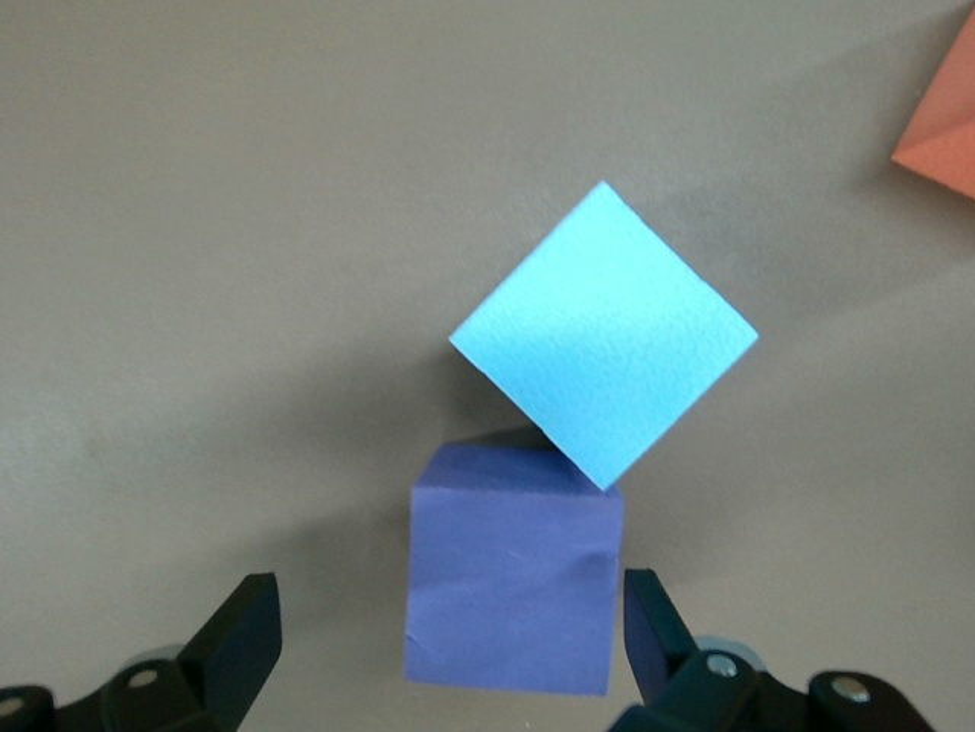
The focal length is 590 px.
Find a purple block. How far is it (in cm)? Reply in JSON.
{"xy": [515, 534], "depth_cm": 16.5}
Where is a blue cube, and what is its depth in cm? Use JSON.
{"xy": [604, 336], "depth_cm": 15.6}
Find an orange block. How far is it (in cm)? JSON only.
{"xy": [936, 145], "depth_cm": 17.9}
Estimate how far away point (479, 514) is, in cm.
16.5
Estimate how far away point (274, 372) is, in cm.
22.0
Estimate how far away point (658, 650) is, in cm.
11.7
